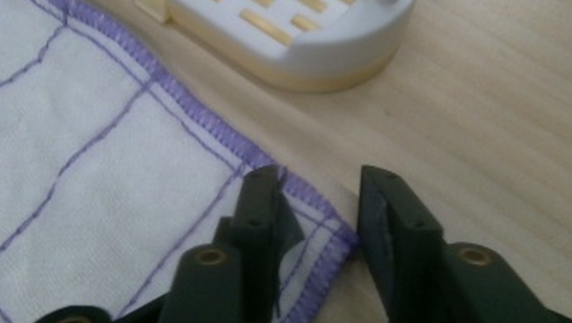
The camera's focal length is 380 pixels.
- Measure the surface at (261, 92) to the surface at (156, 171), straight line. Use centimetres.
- around 4 centimetres
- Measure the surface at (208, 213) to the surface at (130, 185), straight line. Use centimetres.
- around 3 centimetres
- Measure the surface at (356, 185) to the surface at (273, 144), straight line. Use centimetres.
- around 3 centimetres
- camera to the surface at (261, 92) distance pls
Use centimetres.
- around 13 centimetres
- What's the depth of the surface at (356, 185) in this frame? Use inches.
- around 5 inches
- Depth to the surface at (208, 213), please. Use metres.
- around 0.12 metres
